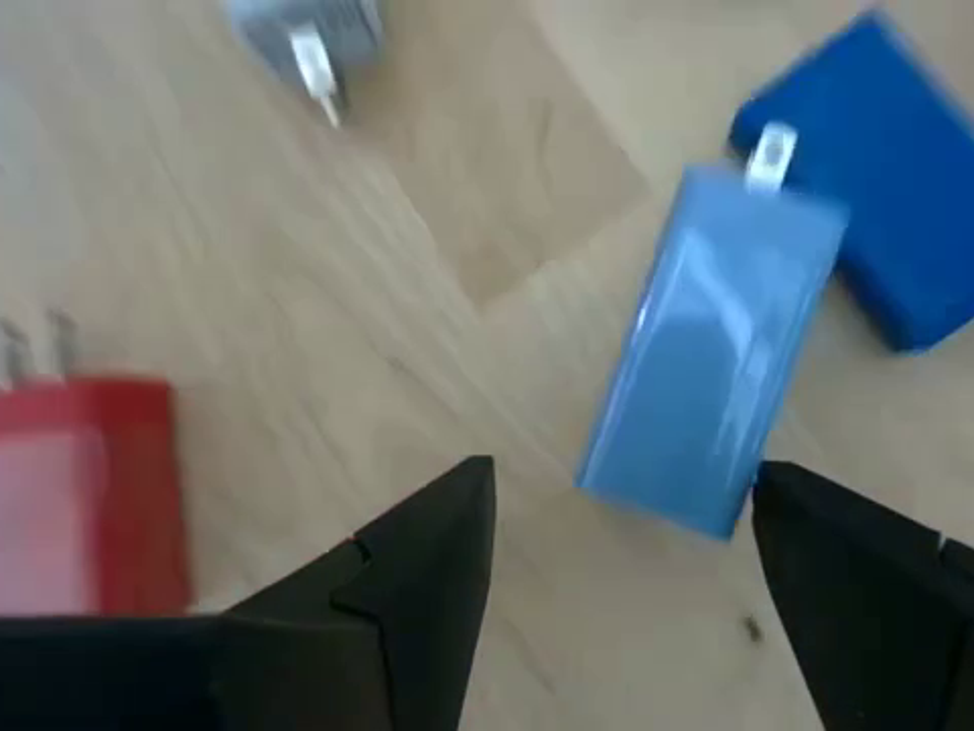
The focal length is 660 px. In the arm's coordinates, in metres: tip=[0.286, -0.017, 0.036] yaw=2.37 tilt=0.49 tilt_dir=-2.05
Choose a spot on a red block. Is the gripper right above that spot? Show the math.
Red block: pixel (43, 498)
Going straight down, the gripper lands at: (623, 480)
Error right in the image ≈ -0.113 m
Error up in the image ≈ -0.006 m
Image right, in the arm's axes = (cos(yaw), sin(yaw)) = (cos(2.37), sin(2.37)) = (-0.717, 0.697)
Image up, in the arm's axes = (-sin(yaw), cos(yaw)) = (-0.697, -0.717)
Move = error right × image right + error up × image up = -0.113 × (-0.717, 0.697) + (-0.006) × (-0.697, -0.717) = (0.085, -0.074) m
Goal = tip + move = (0.286, -0.017) + (0.085, -0.074) = (0.371, -0.091) m
Distance to move = √(0.085² + (-0.074)²) = 0.113 m
Lined up (within 0.02 m)? 0.113 ≥ 0.02, so no
